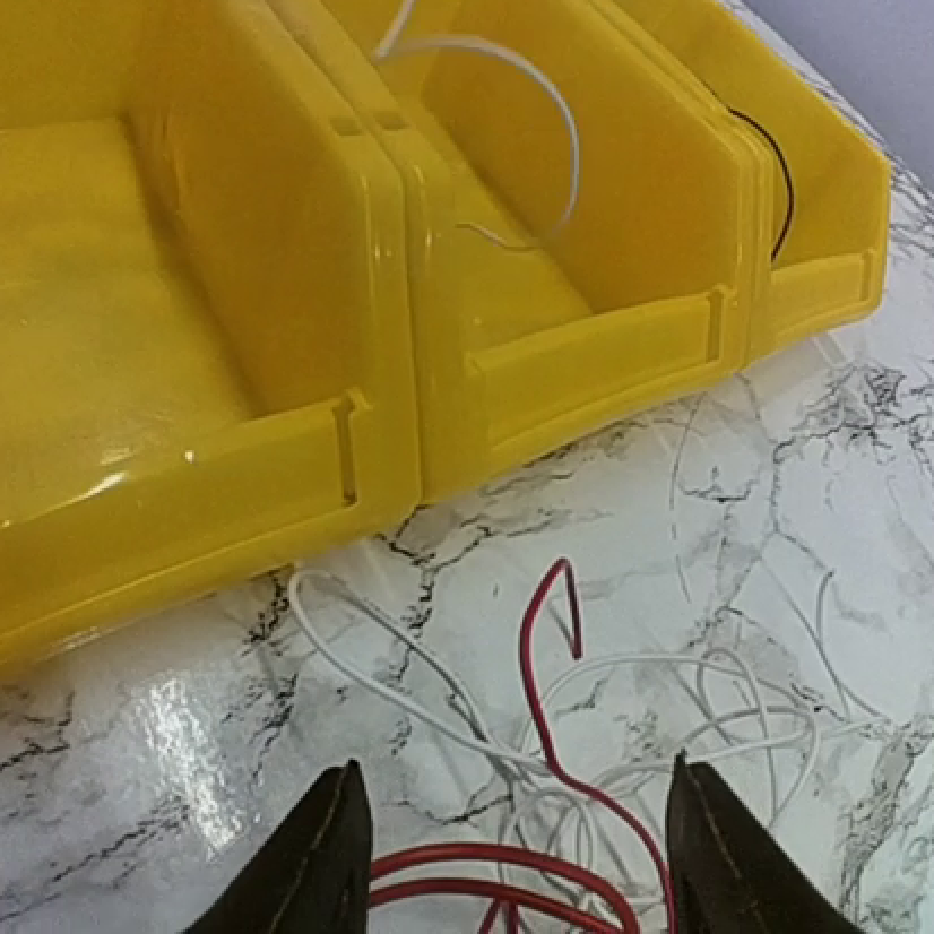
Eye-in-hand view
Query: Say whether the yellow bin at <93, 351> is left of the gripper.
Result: Yep.
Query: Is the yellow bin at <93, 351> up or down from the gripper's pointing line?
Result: Up.
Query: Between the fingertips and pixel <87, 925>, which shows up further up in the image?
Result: The fingertips.
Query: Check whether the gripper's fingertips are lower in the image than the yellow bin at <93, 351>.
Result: Yep.
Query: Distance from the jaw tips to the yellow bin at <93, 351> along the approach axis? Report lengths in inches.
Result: 3.7 inches.
